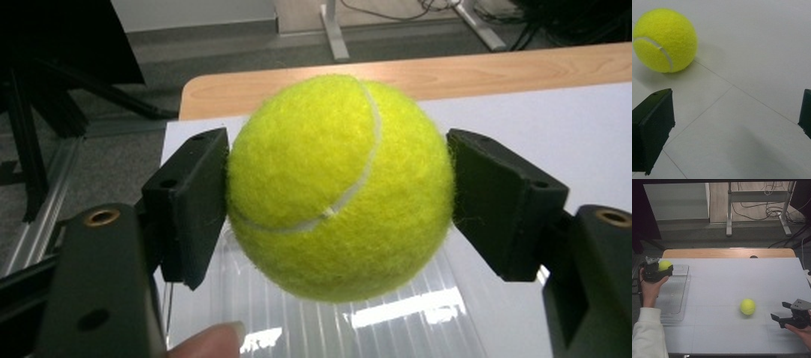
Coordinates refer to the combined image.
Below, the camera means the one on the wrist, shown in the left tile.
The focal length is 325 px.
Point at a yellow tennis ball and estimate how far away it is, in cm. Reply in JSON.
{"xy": [339, 186], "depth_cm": 8.1}
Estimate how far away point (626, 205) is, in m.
0.251
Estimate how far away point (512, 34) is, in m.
1.729
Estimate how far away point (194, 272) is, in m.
0.082
